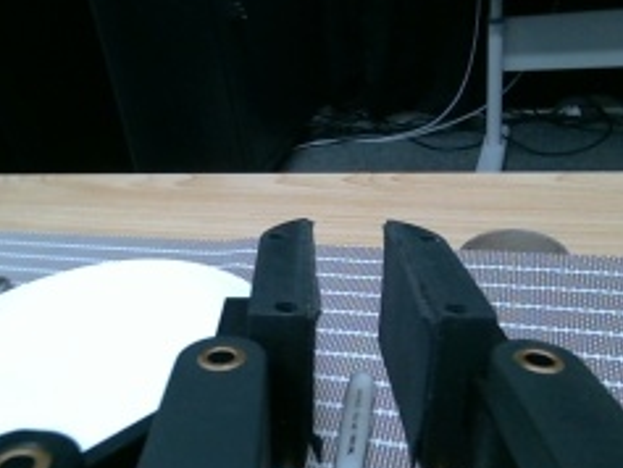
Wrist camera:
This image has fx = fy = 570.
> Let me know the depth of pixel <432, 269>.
0.09 m
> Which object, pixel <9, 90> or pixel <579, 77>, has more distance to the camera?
Pixel <579, 77>
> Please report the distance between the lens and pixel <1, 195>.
0.43 m
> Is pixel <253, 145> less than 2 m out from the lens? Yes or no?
Yes
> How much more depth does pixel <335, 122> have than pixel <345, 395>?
1.81 m
